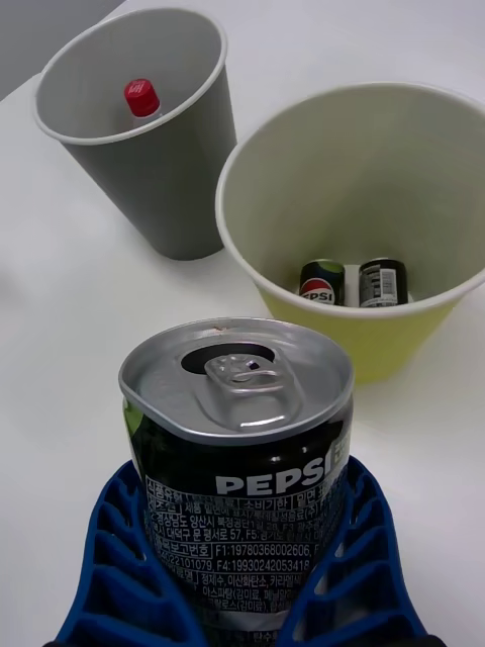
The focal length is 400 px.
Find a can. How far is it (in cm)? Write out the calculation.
Location: (322, 279)
Opposite edges: (300, 282), (344, 282)
Size in the image = 344 - 300 = 44 px
True size ≈ 4.7 cm
Distance = focal length × true size / size in the image = 400 × 4.7 / 44 = 42.7 cm
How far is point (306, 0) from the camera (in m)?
0.760
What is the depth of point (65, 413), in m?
0.497
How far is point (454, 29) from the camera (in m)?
0.637
